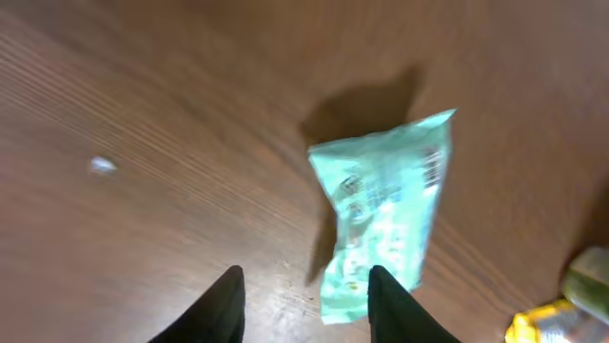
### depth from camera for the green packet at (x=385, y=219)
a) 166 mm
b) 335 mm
a)

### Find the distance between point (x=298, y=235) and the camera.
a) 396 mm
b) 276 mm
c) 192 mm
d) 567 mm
c)

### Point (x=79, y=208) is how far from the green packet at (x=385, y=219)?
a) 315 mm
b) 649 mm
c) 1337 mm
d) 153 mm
d)

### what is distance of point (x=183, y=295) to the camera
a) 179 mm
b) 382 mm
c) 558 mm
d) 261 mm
a)

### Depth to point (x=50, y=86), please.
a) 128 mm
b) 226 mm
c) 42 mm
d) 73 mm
a)

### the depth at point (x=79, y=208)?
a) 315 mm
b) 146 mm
b)

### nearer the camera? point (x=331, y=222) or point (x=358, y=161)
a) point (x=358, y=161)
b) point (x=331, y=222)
a)

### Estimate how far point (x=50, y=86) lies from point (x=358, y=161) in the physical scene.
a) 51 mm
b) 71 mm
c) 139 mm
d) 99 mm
c)

